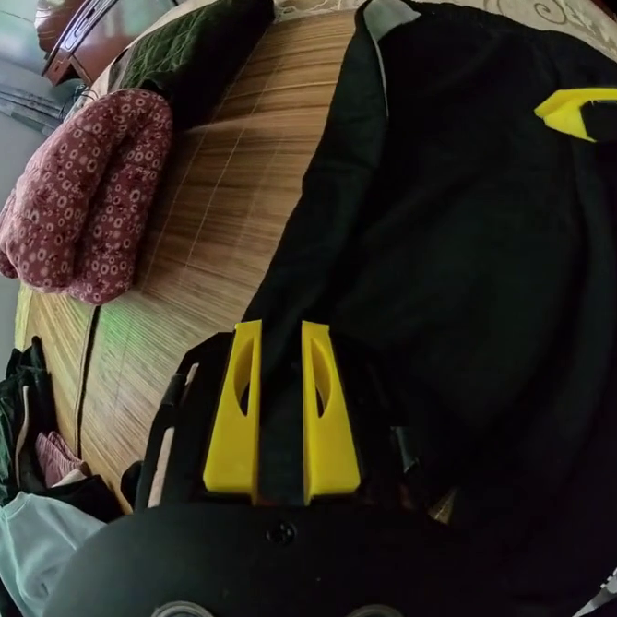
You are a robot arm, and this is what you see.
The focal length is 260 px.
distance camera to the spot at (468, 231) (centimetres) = 17
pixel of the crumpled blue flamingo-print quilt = Not in the image.
